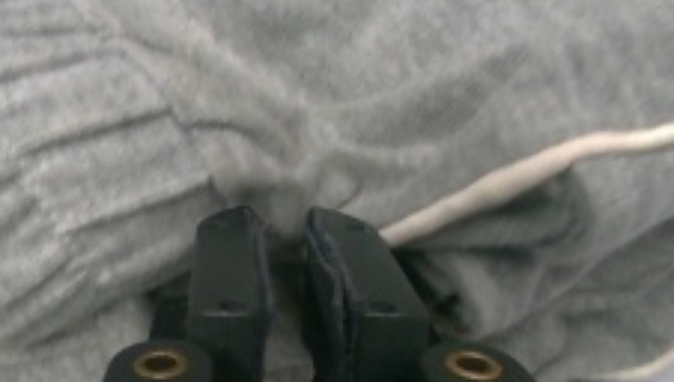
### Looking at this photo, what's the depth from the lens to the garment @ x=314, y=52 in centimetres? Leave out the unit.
13.1

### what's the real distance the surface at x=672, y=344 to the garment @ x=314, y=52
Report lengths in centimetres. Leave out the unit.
7.9

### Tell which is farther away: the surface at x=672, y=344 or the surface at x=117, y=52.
surface at x=117, y=52

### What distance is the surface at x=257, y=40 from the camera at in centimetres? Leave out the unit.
14.2

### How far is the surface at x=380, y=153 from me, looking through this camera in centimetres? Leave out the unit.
10.6

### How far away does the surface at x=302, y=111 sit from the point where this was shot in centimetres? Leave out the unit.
12.0

